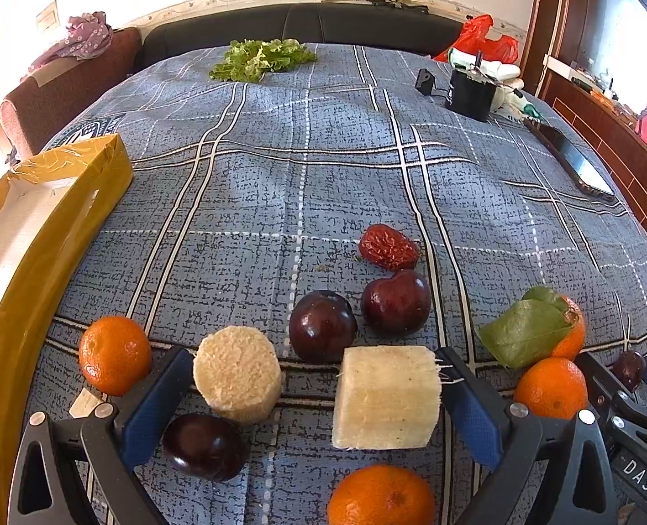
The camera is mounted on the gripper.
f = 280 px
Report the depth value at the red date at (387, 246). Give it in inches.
5.1 in from the camera.
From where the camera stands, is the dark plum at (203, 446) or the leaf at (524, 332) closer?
That's the dark plum.
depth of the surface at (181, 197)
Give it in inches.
Close to 6.5 in.
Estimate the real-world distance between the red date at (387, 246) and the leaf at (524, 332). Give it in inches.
About 3.0 in, straight-line.
